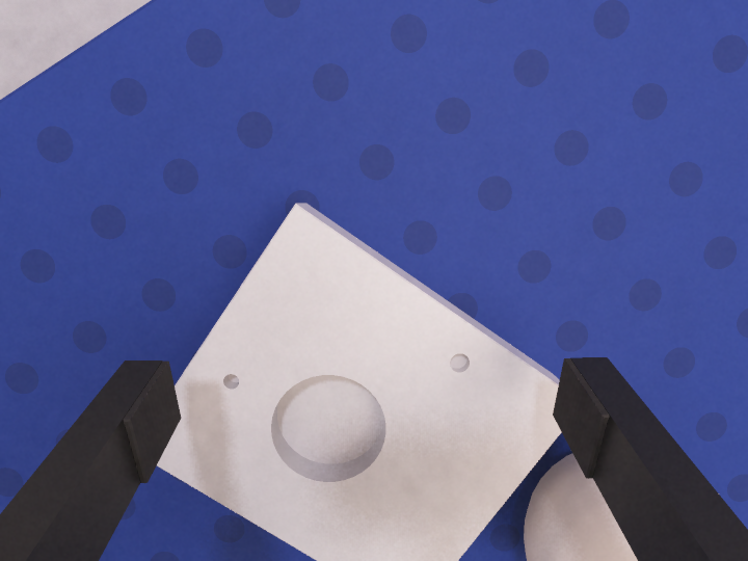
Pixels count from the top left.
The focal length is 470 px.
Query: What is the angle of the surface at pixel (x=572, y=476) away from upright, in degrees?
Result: 2 degrees.
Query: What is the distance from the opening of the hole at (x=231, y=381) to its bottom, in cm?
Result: 0.5 cm.
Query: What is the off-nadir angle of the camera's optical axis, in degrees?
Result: 10 degrees.
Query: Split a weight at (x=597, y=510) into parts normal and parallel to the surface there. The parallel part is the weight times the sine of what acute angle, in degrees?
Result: 65 degrees.
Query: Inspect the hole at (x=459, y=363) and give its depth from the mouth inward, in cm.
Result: 0.4 cm.
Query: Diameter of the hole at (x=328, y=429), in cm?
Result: 3.7 cm.
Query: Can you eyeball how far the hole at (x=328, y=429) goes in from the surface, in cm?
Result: 1.1 cm.
